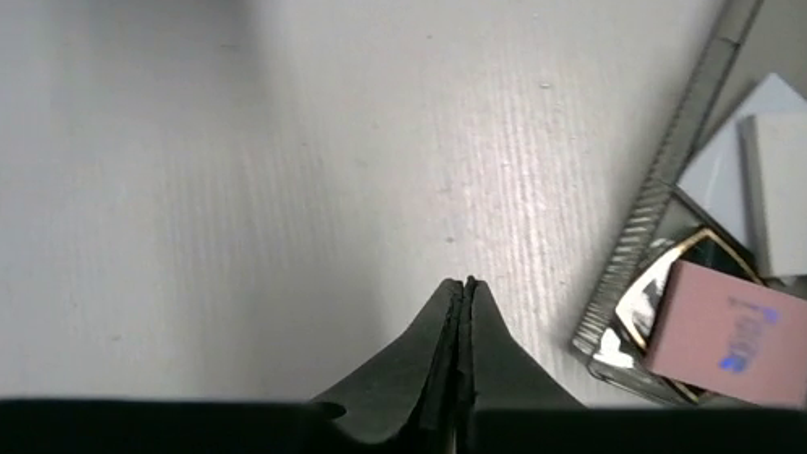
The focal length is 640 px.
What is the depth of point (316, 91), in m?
0.303
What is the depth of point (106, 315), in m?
0.288
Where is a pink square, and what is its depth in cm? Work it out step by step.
Pixel: (738, 338)
Opposite edges: (720, 393), (754, 284)
Apparent span = √((754 - 720)² + (393 - 284)²) = 114 px
Physical span ≈ 5.1 cm
Depth = focal length × physical span / apparent span = 640 × 5.1 / 114 = 28.6 cm
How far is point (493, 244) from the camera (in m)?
0.308
